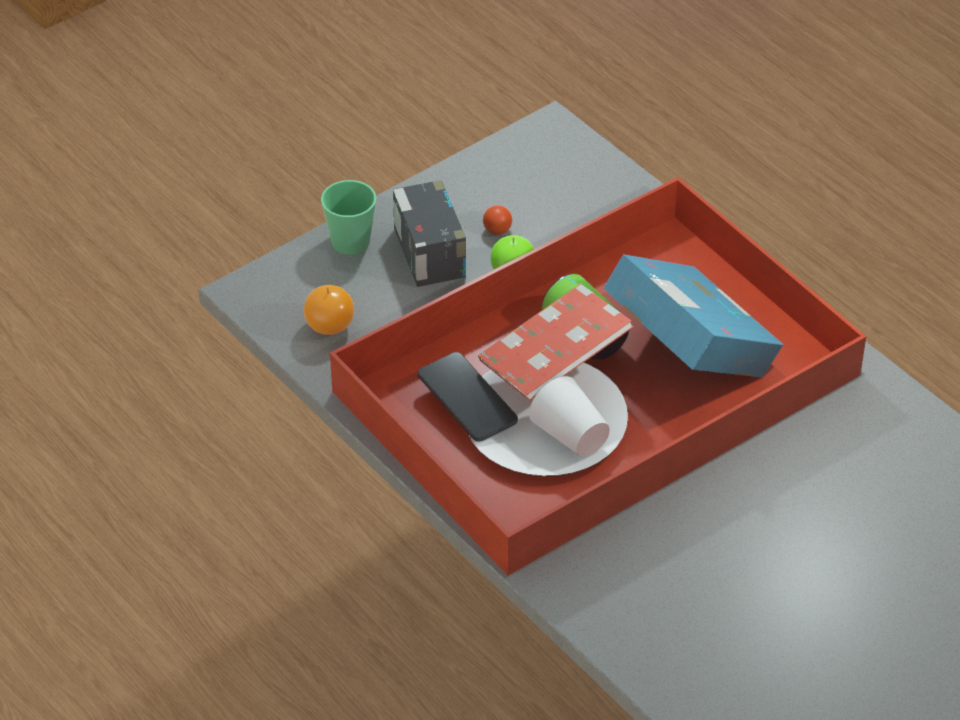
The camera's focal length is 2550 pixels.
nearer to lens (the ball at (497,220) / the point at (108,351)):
ball at (497,220)
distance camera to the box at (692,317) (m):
3.4
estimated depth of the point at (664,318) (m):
3.4
